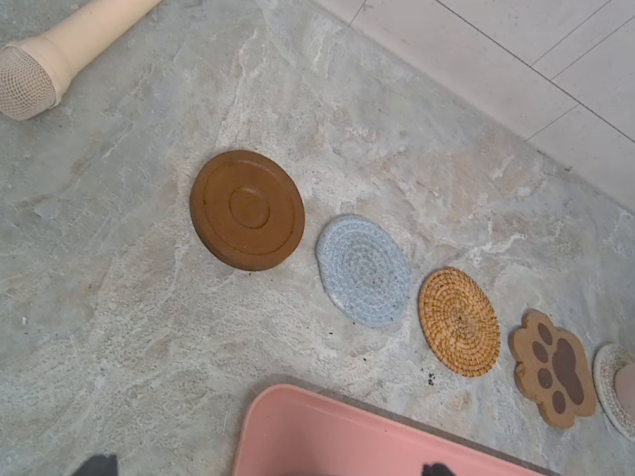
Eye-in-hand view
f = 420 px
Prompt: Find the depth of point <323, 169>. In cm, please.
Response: Around 45 centimetres.

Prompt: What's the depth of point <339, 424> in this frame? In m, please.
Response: Around 0.35 metres.

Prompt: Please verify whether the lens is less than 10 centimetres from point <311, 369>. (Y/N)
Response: N.

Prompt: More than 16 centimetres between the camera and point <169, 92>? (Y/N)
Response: Y.

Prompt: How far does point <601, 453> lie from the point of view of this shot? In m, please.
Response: Around 0.49 metres.

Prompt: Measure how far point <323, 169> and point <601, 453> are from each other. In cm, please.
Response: Around 41 centimetres.

